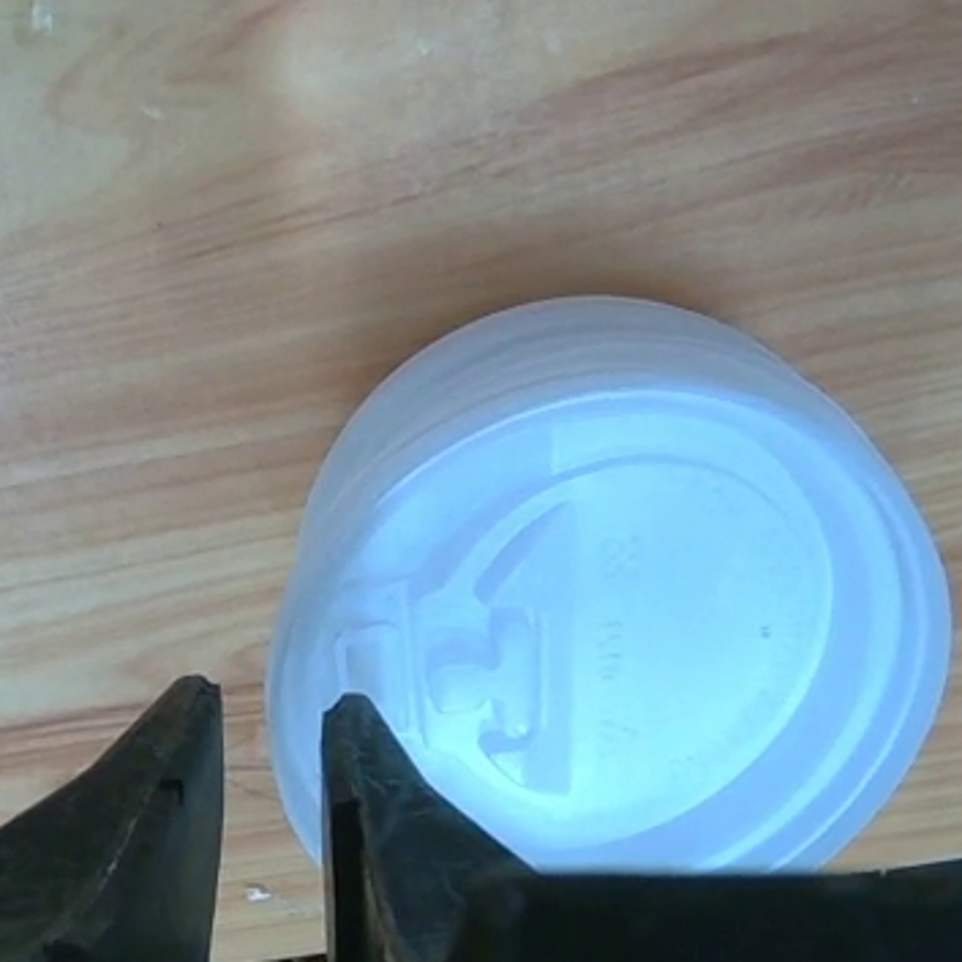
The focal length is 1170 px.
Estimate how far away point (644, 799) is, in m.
0.180
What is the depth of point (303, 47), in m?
0.174
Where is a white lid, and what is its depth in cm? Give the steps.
Pixel: (619, 584)
Opposite edges: (292, 584), (944, 584)
Span in pixels = 944 - 292 = 652 px
True span: about 9.0 cm
Distance = focal length * true span / span in pixels = 1170 * 9.0 / 652 = 16.2 cm
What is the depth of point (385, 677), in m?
0.166
